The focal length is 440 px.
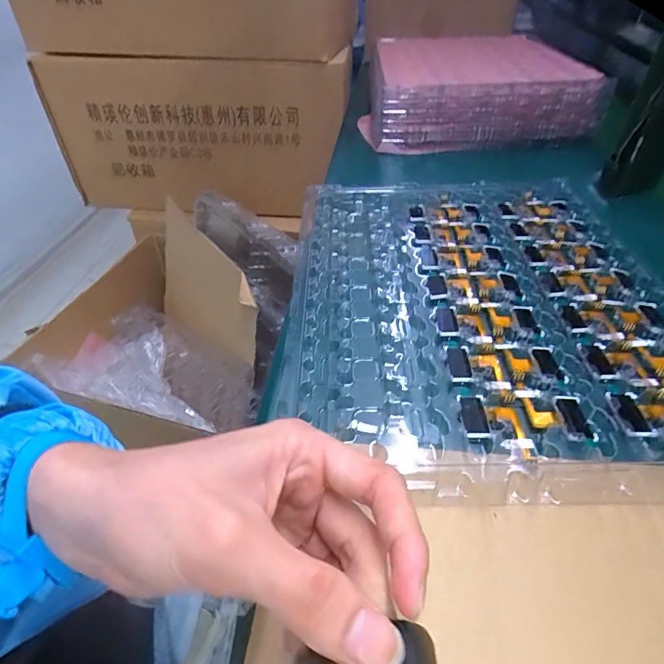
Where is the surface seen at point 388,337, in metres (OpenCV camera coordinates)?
(0.043, 0.004, 0.333)

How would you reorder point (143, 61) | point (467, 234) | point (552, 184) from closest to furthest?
point (467, 234) → point (552, 184) → point (143, 61)

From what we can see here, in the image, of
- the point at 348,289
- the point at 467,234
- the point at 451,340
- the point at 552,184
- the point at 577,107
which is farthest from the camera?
the point at 577,107

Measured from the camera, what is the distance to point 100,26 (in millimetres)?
697

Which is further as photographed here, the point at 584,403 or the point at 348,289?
the point at 348,289

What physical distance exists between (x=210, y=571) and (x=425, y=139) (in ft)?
2.02

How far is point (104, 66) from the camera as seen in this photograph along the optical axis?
0.73 metres

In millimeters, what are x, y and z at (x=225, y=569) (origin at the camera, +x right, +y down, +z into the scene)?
(-32, 71, 131)

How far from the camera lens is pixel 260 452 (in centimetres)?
17.1

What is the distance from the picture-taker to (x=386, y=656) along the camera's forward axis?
13.4 cm

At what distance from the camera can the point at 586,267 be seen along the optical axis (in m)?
0.39

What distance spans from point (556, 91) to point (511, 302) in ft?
1.38

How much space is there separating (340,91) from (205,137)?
0.25 m

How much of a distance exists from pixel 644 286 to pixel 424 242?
0.19 meters

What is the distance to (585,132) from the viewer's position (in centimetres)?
62.1

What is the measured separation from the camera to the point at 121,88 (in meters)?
0.74

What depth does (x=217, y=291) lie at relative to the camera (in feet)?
2.44

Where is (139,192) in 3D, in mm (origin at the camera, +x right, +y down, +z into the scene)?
(-373, -270, 847)

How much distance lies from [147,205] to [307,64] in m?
0.40

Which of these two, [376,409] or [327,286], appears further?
[327,286]

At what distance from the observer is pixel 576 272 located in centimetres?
38.3

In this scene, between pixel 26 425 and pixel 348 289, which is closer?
pixel 26 425

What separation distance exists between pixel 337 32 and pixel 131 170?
0.44 meters
